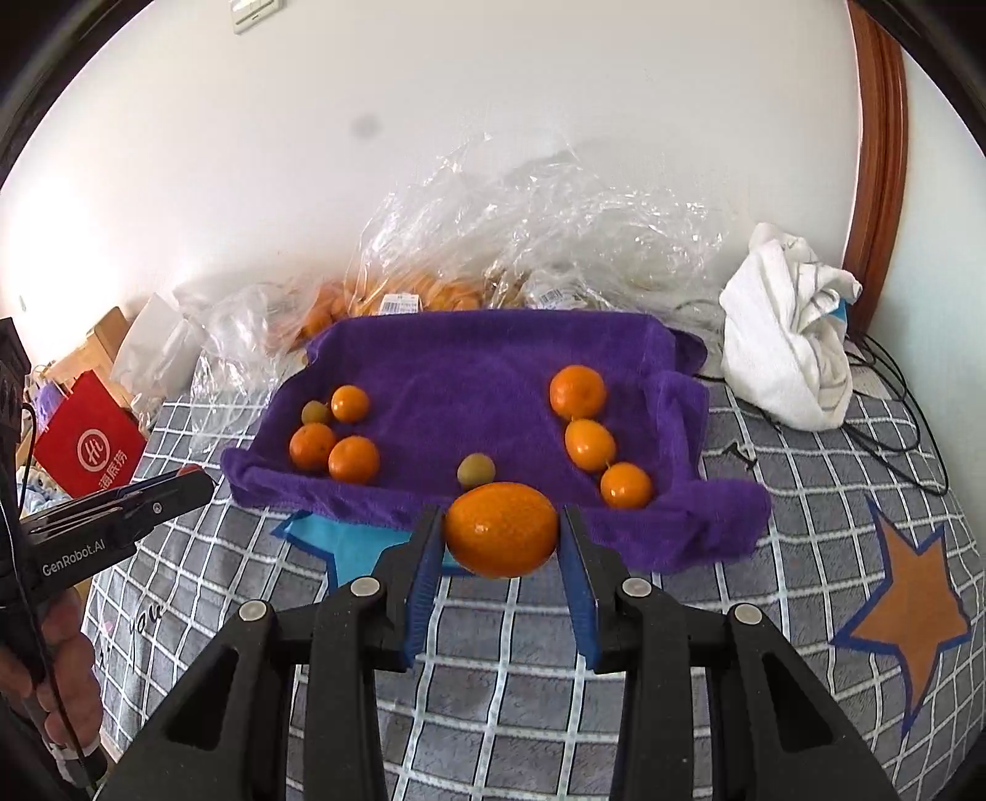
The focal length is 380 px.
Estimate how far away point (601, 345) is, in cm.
33.3
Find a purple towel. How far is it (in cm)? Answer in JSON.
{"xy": [481, 370], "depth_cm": 34.2}
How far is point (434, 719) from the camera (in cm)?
15.8
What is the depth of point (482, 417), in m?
0.303
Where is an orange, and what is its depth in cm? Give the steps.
Pixel: (501, 528)
Edge pixels: (501, 482), (501, 577)
Size in pixels = 577 - 482 = 95 px
Physical size ≈ 2.9 cm
Depth = focal length · physical size / size in pixels = 380 · 2.9 / 95 = 11.6 cm
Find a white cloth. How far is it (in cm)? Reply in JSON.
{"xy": [789, 333], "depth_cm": 23.1}
